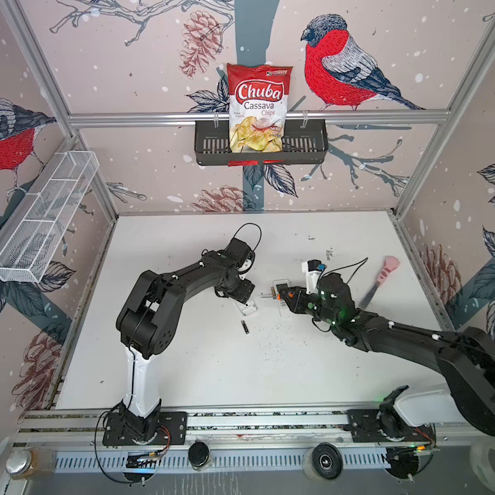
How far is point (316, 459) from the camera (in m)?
0.61
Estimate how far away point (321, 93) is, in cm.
92.8
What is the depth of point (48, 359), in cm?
86.8
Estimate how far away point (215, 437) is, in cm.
73.4
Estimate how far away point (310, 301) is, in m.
0.77
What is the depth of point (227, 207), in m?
1.27
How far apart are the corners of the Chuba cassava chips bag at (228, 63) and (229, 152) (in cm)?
23.7
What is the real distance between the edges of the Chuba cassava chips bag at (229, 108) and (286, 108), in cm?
16.3
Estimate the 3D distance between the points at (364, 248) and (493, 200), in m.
0.41
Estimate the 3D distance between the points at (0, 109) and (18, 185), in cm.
18.0
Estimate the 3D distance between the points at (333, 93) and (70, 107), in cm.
81.3
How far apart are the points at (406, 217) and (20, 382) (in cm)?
142.6
